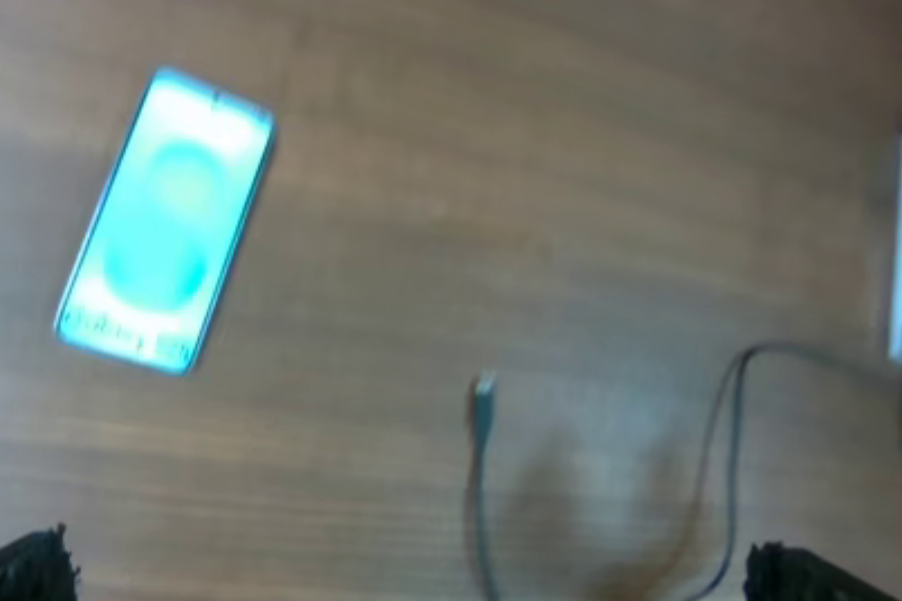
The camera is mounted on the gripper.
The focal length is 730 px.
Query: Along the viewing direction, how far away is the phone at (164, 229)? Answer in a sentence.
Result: Measured from the camera, the phone at (164, 229) is 38.5 cm away.
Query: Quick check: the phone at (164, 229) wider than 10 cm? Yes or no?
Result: no
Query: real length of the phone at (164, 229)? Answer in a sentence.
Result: The longest visible dimension of the phone at (164, 229) is 15.5 cm.
